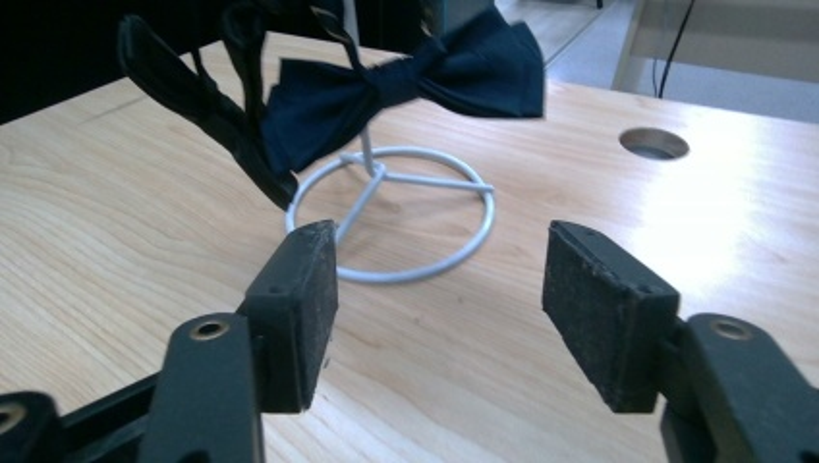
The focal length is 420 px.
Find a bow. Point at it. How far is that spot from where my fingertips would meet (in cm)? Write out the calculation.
Where the fingertips would meet: pixel (441, 255), depth: about 11.2 cm
Bow: pixel (474, 70), depth: about 16.6 cm
Ahead = object depth - fingertip depth = 16.6 - 11.2 = 5.4 cm
Right of the fingertips: about 1.7 cm
Down from the fingertips: about -7.0 cm
Distance = sqrt(ahead^2 + right^2 + down^2) = sqrt(5.4^2 + 1.7^2 + (-7.0)^2) = 9.0 cm
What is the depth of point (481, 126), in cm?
35.3
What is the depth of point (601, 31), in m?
2.378
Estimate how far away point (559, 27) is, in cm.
248.4
